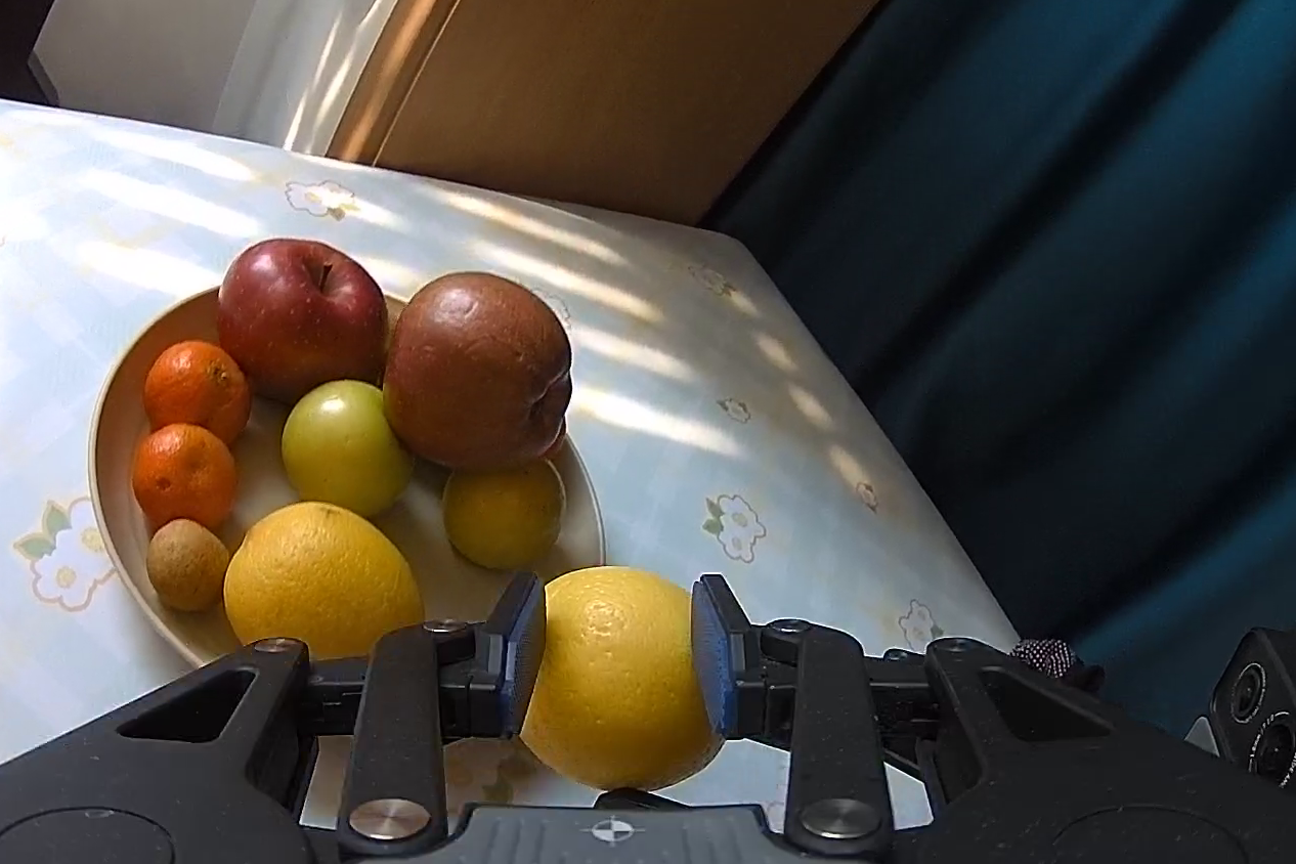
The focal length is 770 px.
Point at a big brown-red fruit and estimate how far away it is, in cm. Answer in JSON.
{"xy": [481, 371], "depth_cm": 22.8}
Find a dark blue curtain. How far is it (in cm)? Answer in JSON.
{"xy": [1193, 181], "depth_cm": 44.1}
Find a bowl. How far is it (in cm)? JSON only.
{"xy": [102, 468], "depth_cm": 19.9}
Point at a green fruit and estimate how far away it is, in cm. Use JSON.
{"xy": [345, 449], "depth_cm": 23.9}
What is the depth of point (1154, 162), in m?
0.460
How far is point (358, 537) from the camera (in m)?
0.206
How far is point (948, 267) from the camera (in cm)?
59.5
